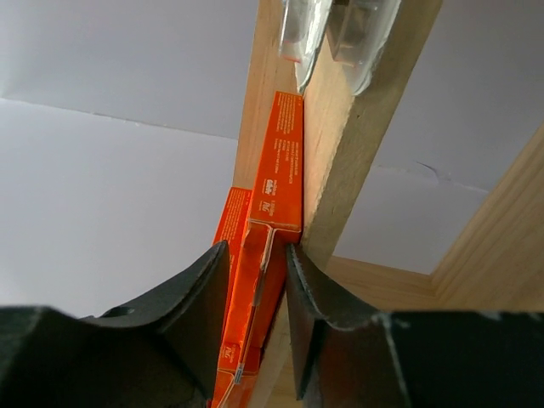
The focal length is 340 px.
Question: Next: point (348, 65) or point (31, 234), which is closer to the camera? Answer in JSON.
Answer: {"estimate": "point (348, 65)"}

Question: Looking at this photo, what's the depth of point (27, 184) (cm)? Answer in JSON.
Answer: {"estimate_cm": 53.0}

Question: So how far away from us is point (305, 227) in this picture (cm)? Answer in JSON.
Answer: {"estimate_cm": 14.2}

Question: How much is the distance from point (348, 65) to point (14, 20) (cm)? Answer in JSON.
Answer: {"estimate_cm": 54.8}

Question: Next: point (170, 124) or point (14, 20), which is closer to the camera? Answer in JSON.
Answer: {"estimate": "point (14, 20)"}

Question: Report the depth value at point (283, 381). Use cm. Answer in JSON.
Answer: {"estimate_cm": 29.1}

